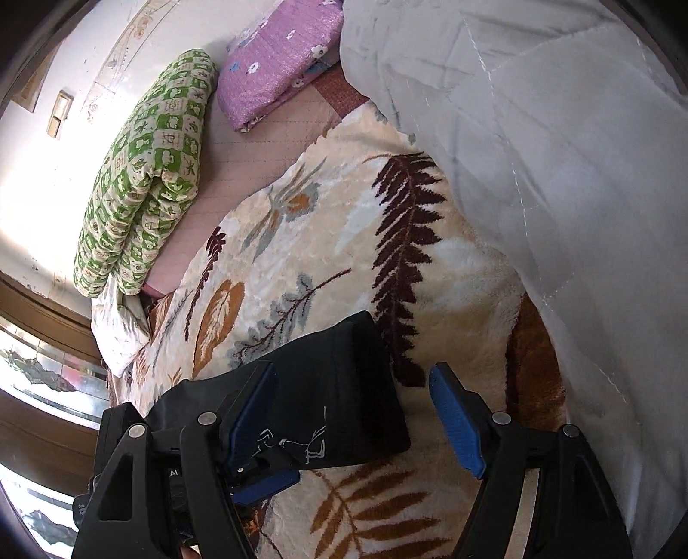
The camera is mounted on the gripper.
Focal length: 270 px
> camera distance: the spot at (343, 203) less than the spot at (410, 421)? Yes or no?
No
> The spot at (405, 424) vs the spot at (290, 301), which is nearer the lens?
The spot at (405, 424).
> Camera-to-spot at (463, 419) range in centimetres?
Looks like 7.7 centimetres.
> Is the separation between the spot at (320, 495) and the camera under 6.5 centimetres? Yes or no?
No
> distance from the spot at (343, 203) to the spot at (290, 301) in centimetres?
About 11.2 centimetres, straight-line.
> In this picture, how far from the camera is the spot at (500, 123) in centimetres?
Roughly 5.9 centimetres.
